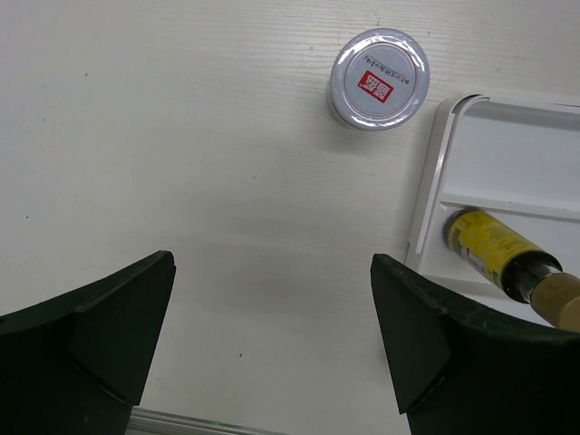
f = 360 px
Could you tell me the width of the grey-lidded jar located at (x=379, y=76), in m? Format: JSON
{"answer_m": 0.061}
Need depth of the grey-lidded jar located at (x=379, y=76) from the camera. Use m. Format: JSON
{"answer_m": 0.221}
